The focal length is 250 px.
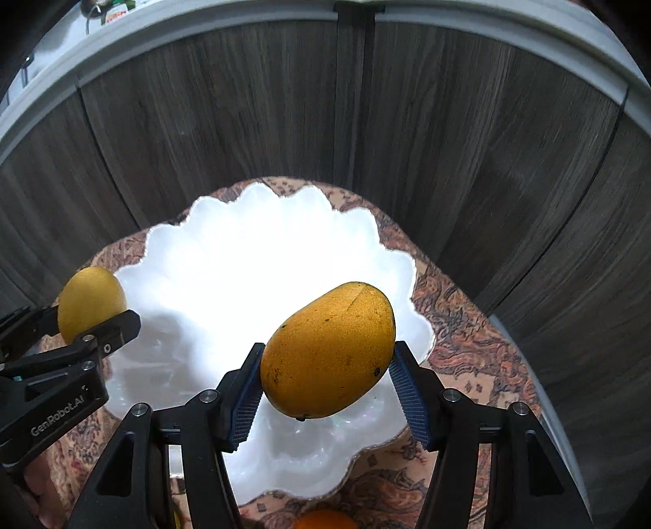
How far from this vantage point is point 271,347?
0.319 ft

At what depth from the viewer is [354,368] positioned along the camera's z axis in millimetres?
91

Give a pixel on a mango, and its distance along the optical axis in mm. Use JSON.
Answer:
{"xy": [328, 350], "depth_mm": 91}

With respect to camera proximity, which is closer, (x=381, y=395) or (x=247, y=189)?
(x=381, y=395)

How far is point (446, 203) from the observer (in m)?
0.300

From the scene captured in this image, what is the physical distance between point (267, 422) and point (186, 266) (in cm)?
17.7

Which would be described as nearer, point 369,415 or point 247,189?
point 369,415

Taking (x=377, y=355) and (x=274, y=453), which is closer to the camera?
(x=377, y=355)

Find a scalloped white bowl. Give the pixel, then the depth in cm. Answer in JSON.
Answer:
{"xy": [228, 261], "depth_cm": 25.8}

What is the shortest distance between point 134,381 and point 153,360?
3.2 centimetres

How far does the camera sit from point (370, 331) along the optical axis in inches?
3.89

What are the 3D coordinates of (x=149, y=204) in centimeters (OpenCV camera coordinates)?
(-31.1, -13.0, 34.0)

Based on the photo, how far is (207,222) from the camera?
0.804 feet

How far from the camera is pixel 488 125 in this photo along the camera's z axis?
0.186 meters

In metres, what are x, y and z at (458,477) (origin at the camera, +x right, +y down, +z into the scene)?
(0.030, 0.046, 0.039)

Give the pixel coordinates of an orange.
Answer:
(326, 523)

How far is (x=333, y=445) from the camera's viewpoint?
0.146 meters

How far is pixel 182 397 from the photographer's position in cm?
17.8

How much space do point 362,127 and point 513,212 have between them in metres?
0.312

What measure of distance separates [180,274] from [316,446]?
212 mm
